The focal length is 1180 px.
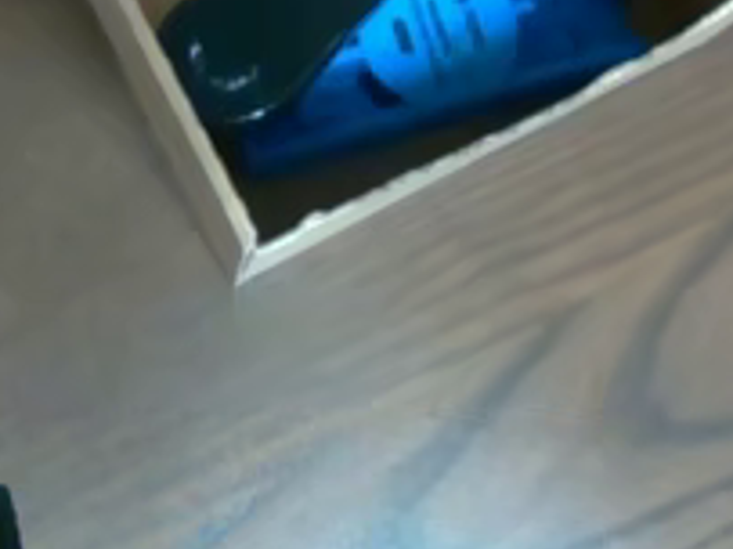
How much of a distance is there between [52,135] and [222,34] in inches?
2.82

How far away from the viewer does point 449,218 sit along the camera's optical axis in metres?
0.40

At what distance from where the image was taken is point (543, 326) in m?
0.40

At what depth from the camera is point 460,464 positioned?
0.40 meters

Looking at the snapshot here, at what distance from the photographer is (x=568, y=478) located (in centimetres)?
40.0

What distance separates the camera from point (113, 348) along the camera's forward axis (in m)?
0.38

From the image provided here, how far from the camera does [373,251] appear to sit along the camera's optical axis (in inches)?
15.69

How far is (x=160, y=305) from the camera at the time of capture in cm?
38.7

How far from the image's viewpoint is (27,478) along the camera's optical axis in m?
0.38

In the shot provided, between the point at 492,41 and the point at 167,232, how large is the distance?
0.12m

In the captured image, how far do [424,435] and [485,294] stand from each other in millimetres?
51

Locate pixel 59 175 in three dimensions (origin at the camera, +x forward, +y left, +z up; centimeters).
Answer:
(38.6, 10.1, 3.3)

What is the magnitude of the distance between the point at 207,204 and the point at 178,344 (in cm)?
6.5

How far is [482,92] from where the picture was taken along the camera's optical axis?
38.0cm

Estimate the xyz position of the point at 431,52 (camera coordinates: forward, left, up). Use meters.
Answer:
(0.377, -0.021, 0.073)

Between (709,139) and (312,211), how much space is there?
0.15 metres

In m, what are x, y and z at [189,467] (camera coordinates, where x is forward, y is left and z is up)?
(0.383, 0.056, -0.060)
